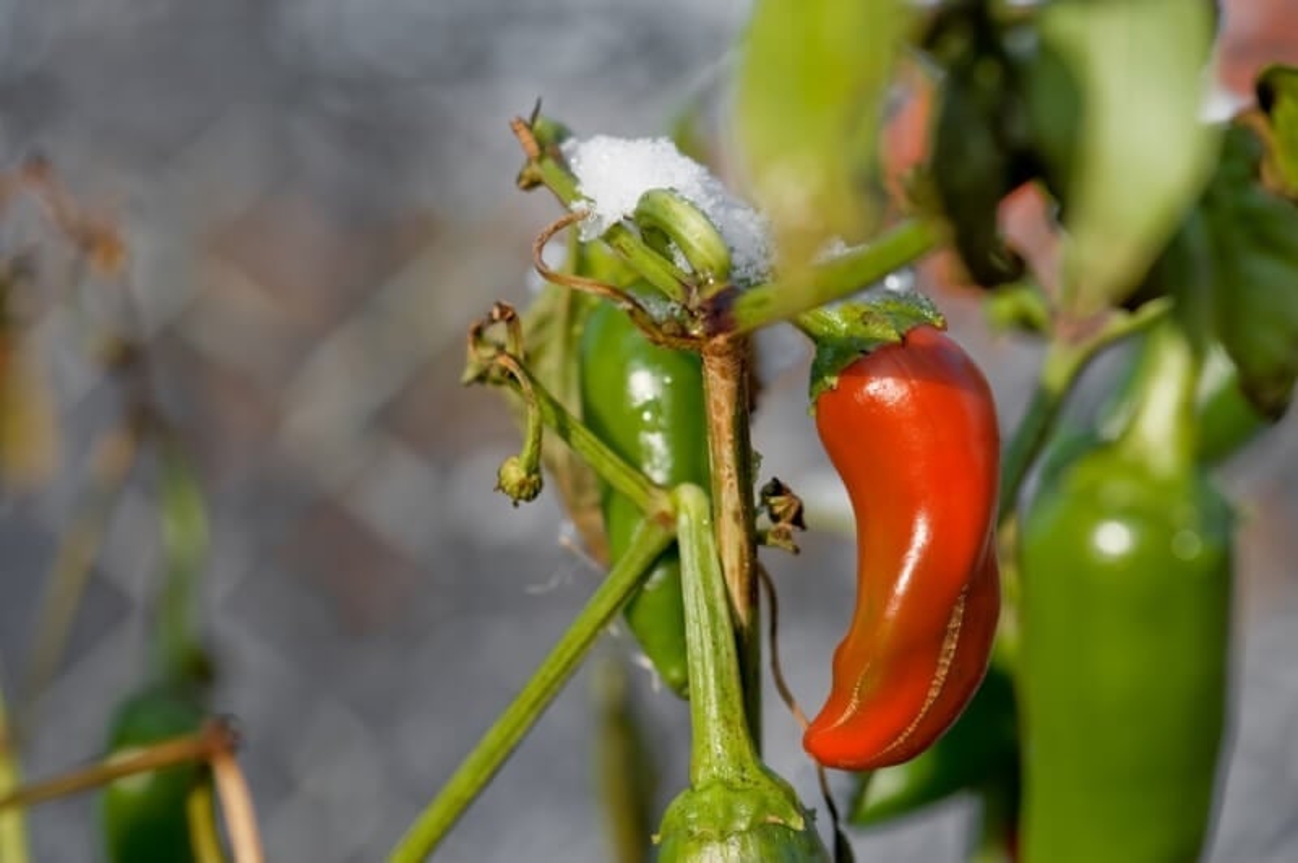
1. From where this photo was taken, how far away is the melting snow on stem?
approximately 47 centimetres
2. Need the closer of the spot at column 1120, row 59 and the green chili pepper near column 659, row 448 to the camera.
the spot at column 1120, row 59
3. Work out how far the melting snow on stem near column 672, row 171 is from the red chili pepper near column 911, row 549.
approximately 7 centimetres
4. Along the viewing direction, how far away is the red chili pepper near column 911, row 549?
approximately 43 centimetres
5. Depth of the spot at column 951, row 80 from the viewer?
approximately 38 centimetres
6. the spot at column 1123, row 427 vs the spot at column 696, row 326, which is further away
the spot at column 1123, row 427
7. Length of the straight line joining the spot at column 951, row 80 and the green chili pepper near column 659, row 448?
approximately 11 centimetres
